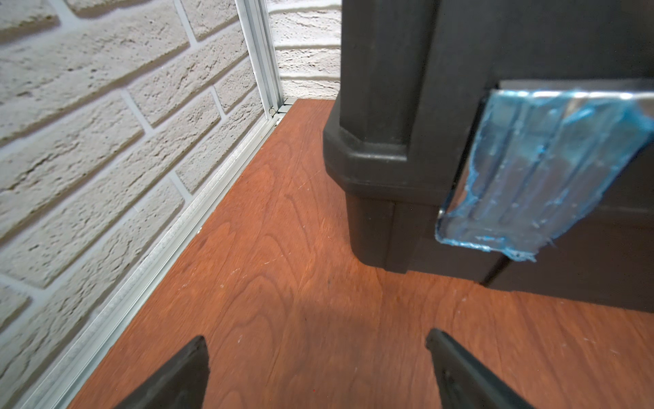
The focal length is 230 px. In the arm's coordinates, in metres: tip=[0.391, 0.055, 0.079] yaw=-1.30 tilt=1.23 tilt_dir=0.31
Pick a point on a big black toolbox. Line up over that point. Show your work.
Big black toolbox: pixel (424, 105)
Where the gripper would land: (335, 372)
Error right in the image ≈ 0.042 m
Error up in the image ≈ 0.048 m
Image right, in the arm's axes = (cos(yaw), sin(yaw)) = (cos(-1.30), sin(-1.30)) = (0.267, -0.964)
Image up, in the arm's axes = (-sin(yaw), cos(yaw)) = (0.964, 0.267)
Move = error right * image right + error up * image up = 0.042 * (0.267, -0.964) + 0.048 * (0.964, 0.267) = (0.057, -0.028) m
New position = tip + move = (0.391, 0.055) + (0.057, -0.028) = (0.448, 0.027) m
Distance to move = sqrt(0.057^2 + (-0.028)^2) = 0.064 m
Lined up already (within 0.02 m)? 0.064 >= 0.02, so no
